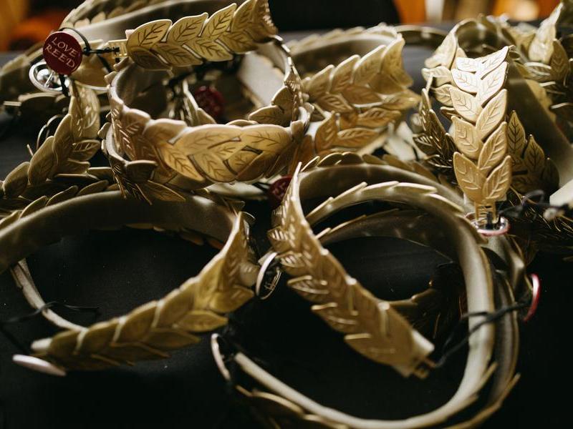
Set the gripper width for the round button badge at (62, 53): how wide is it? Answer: 2.4 cm
